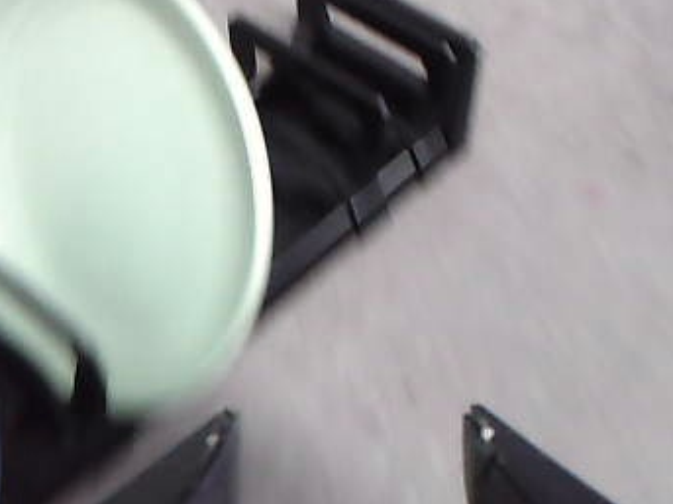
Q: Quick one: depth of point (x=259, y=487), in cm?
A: 38.8 cm.
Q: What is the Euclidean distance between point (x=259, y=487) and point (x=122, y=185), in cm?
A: 14.4 cm.
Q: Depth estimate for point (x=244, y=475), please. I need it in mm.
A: 392 mm.
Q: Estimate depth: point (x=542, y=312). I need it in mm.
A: 435 mm.
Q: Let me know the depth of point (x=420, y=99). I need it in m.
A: 0.464 m.
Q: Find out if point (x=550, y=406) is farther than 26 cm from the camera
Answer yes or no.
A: Yes.
